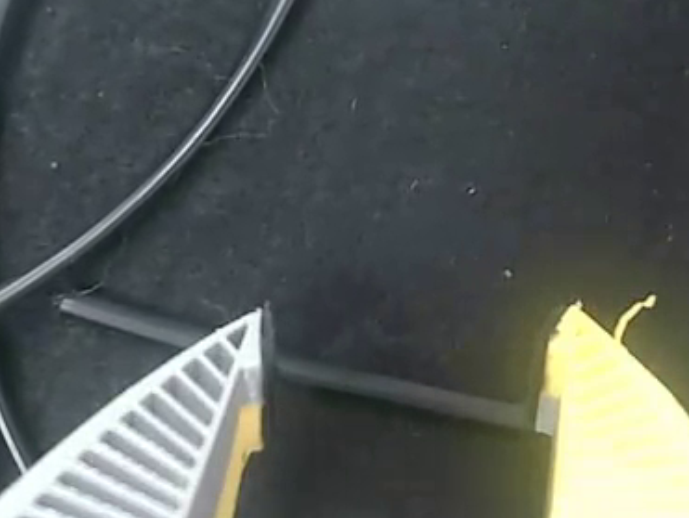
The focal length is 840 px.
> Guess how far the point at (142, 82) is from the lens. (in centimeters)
14.7cm
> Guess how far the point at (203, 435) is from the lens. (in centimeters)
10.6cm
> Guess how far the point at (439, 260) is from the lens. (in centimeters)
15.6cm
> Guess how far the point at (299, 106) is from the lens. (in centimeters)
15.3cm
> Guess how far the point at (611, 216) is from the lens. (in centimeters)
16.3cm
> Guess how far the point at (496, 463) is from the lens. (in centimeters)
15.7cm
